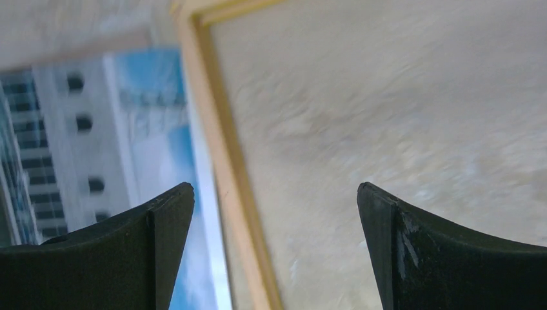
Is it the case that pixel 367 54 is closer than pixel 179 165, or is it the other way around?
pixel 367 54

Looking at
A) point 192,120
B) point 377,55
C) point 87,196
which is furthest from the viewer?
point 87,196

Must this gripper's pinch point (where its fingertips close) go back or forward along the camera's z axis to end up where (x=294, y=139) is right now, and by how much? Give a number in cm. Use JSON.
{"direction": "forward", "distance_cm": 9.6}

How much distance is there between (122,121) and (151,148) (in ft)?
0.121

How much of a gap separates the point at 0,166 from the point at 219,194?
0.749 feet

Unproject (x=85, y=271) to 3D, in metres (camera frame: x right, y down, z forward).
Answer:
(-0.046, 0.026, 0.066)

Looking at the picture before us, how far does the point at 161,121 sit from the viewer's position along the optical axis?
0.253 meters

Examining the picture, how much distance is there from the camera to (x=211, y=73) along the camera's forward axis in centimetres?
24.6

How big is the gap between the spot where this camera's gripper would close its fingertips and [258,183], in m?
0.107

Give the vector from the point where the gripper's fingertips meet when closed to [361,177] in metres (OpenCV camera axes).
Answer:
(0.074, 0.000, 0.094)

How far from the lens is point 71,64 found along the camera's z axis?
0.849 ft

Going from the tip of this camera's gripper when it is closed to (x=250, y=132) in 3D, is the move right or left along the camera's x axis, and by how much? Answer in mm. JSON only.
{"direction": "left", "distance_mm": 23}

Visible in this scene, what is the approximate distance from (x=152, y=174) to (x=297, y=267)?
0.161 m

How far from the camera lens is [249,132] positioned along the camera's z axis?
9.83 inches

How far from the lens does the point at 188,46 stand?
0.244m

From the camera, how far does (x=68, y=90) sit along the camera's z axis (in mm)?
260

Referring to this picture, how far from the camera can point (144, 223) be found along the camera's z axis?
0.312 ft

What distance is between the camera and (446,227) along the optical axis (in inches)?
3.38

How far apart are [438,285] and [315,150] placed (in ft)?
0.575

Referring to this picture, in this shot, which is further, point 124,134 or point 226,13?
point 124,134

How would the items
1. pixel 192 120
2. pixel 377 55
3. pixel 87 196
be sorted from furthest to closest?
1. pixel 87 196
2. pixel 192 120
3. pixel 377 55

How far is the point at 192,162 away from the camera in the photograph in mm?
255

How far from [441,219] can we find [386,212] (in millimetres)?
21

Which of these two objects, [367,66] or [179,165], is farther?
[179,165]

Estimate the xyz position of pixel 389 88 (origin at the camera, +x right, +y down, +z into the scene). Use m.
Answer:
(0.092, -0.059, 0.230)

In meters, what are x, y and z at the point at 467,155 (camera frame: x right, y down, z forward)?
(0.157, -0.004, 0.230)

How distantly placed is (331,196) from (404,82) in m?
0.113
